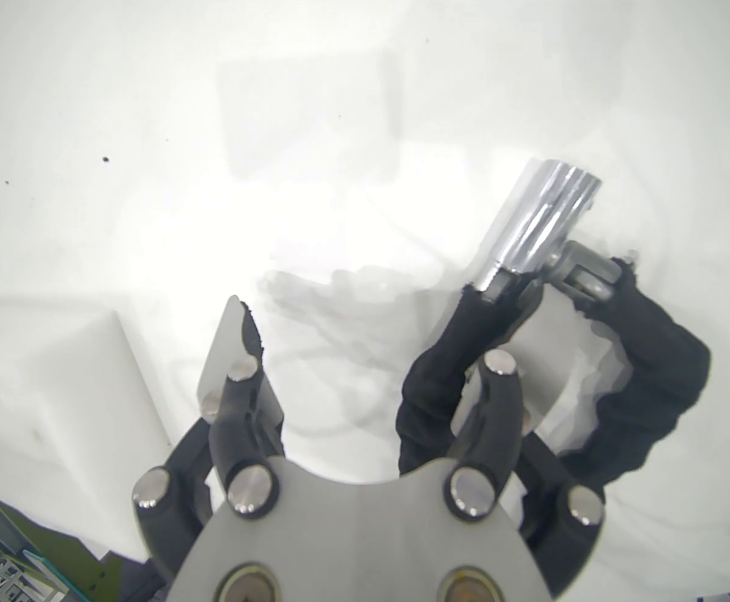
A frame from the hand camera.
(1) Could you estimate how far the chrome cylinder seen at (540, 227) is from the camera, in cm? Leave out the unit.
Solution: 9
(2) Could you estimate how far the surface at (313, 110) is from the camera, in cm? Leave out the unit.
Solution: 10
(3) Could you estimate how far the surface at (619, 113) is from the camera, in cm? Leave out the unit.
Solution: 8
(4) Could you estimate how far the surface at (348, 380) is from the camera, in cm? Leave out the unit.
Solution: 14
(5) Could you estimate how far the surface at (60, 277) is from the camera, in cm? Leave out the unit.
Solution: 15
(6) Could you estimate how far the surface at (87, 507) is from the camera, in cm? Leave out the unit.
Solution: 16
